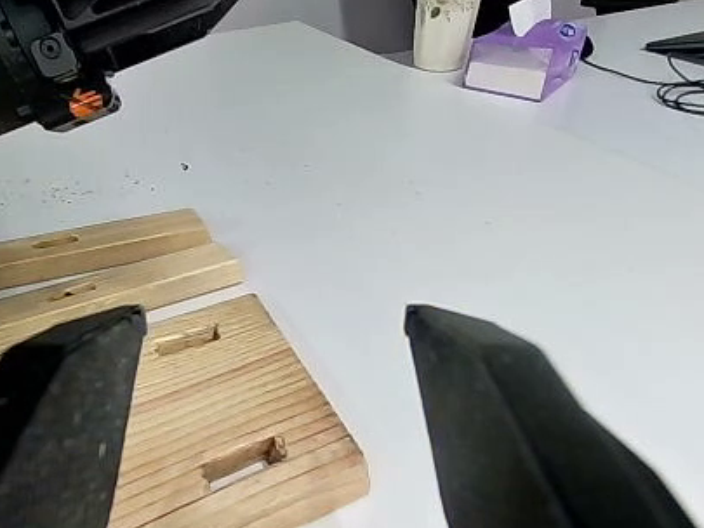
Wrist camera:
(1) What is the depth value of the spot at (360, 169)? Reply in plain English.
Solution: From the viewpoint of this photo, the spot at (360, 169) is 20.3 in away.
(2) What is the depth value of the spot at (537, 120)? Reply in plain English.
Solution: From the viewpoint of this photo, the spot at (537, 120) is 24.1 in away.
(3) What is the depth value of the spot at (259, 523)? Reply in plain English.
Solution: From the viewpoint of this photo, the spot at (259, 523) is 8.3 in away.
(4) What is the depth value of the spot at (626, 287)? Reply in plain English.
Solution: From the viewpoint of this photo, the spot at (626, 287) is 15.0 in away.
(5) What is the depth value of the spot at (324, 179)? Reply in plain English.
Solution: From the viewpoint of this photo, the spot at (324, 179) is 19.5 in away.
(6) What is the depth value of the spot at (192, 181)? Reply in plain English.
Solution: From the viewpoint of this photo, the spot at (192, 181) is 19.1 in away.
